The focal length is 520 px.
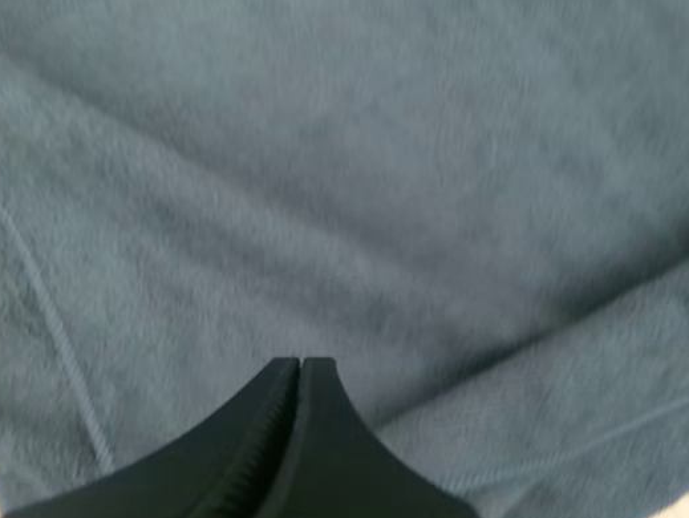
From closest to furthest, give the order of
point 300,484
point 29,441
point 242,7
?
point 300,484 < point 29,441 < point 242,7

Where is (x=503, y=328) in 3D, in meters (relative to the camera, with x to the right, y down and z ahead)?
(0.063, 0.028, 0.206)

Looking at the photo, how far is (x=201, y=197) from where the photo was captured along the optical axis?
19.7 centimetres

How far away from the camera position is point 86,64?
19.7cm

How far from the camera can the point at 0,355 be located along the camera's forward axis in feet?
0.60

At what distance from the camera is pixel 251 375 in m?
0.19

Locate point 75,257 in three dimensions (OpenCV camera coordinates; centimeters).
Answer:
(-9.7, -0.1, 18.9)

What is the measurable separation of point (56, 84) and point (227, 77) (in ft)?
0.21

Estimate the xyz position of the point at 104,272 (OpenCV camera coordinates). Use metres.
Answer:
(-0.087, 0.005, 0.189)

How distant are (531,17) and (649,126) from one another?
0.238 ft

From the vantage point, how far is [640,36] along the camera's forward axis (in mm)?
233

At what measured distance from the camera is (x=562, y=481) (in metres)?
0.20

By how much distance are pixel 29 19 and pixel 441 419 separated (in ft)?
0.72

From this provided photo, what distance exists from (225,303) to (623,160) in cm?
18.0

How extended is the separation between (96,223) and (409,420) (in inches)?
5.41

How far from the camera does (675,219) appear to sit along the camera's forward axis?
22.3cm

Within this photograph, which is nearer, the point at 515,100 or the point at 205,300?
the point at 205,300

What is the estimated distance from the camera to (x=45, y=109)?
0.630ft

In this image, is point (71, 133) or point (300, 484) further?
point (71, 133)

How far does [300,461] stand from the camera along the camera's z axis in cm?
7.1

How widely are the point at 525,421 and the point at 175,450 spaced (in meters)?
0.16

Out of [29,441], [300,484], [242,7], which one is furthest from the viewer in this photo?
[242,7]
